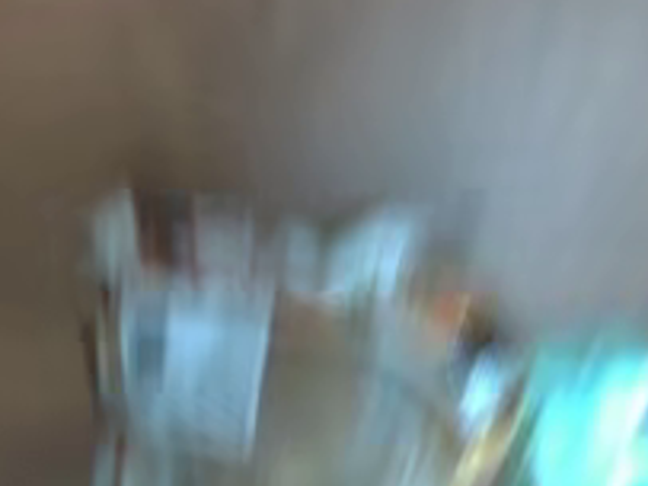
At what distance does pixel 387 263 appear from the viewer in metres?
0.309

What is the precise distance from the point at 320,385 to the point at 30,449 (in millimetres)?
108

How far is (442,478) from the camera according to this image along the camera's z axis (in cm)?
29.4

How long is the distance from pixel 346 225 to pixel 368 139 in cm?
2.9

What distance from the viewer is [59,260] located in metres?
0.344

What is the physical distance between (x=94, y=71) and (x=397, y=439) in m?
0.155

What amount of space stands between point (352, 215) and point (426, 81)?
0.165 feet

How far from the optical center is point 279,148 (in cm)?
34.2

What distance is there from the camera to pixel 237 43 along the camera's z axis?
13.44 inches

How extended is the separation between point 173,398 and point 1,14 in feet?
0.454

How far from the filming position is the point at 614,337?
34.4 centimetres

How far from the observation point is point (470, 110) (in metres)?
0.342

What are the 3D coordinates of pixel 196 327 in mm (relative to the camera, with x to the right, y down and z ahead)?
(-38, 25, 312)

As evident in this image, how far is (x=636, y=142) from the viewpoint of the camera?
34.2cm

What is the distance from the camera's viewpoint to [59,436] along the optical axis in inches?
13.62

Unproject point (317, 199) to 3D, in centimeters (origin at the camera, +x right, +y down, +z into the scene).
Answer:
(-0.2, -1.4, 34.3)

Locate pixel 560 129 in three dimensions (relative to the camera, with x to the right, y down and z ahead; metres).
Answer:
(0.078, -0.037, 0.342)
